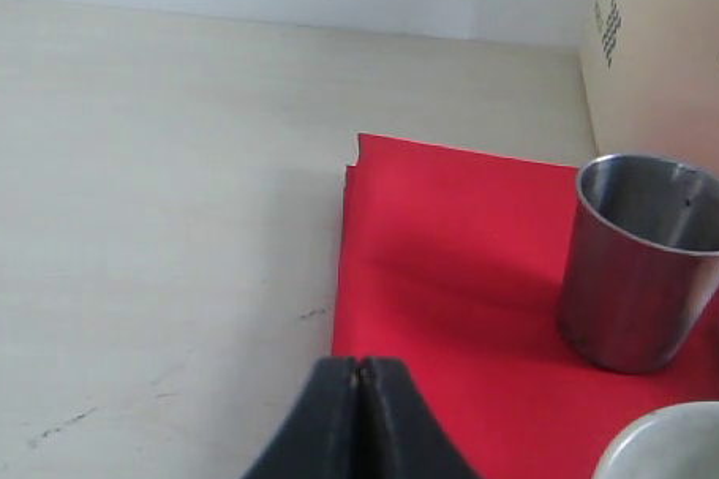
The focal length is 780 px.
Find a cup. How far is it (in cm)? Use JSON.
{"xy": [653, 258], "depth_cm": 31.5}
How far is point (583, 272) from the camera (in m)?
0.352
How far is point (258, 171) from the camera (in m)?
0.484
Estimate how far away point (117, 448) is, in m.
0.314
